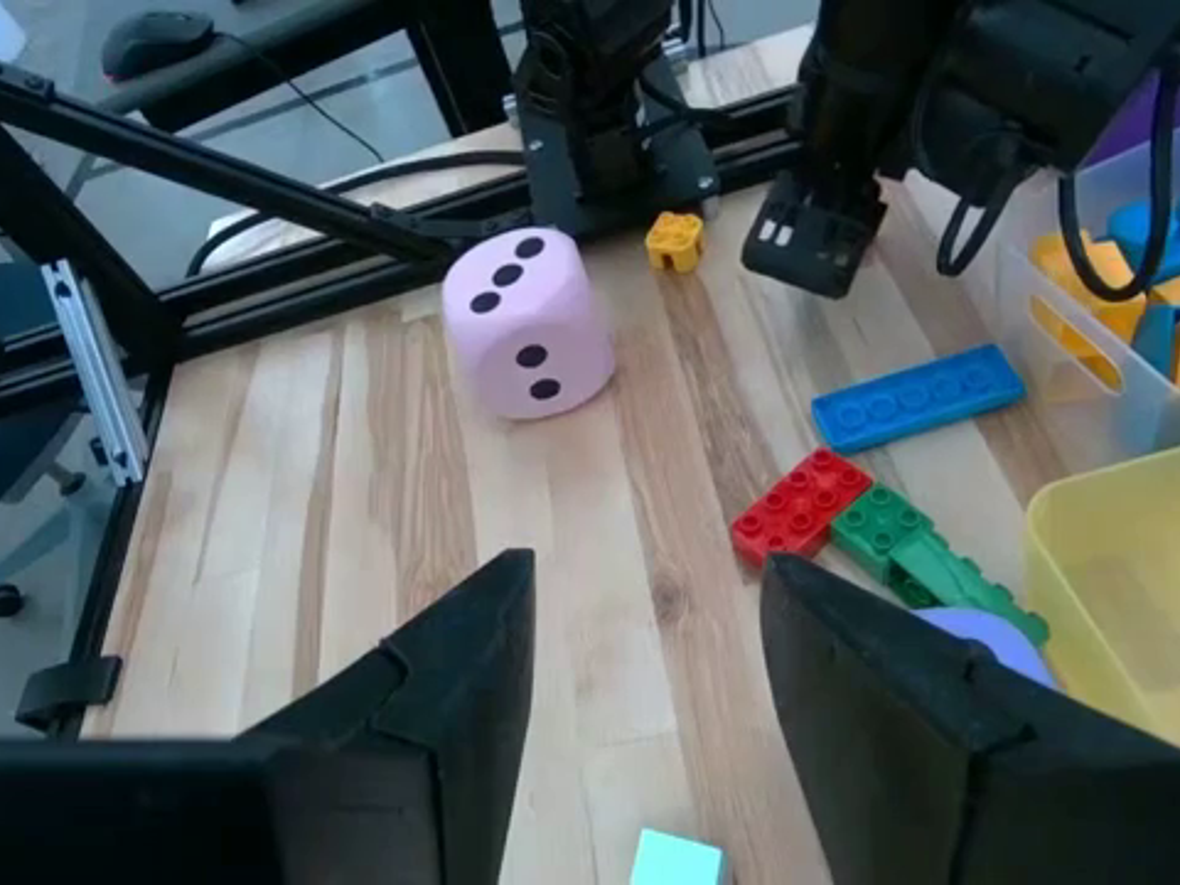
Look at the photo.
Input: Sweeping across the picture rightward, which of the pink die located at (522, 315) or the red block located at (785, 519) gets touched first?
(A) the pink die
(B) the red block
Output: (A) the pink die
Input: Suppose the pink die located at (522, 315) gets towed away from the red block located at (785, 519). Which side of the pink die located at (522, 315) is at the front, left or right?
(A) left
(B) right
Output: (A) left
Input: If the picture were mirrored top-to-bottom, would the pink die located at (522, 315) then sit nearer the top edge than the red block located at (785, 519)?
(A) yes
(B) no
Output: (B) no
Input: If this photo were printed on thin paper and viewed from the front, which side would the blue block located at (883, 409) be on, left or right?
(A) right
(B) left
Output: (A) right
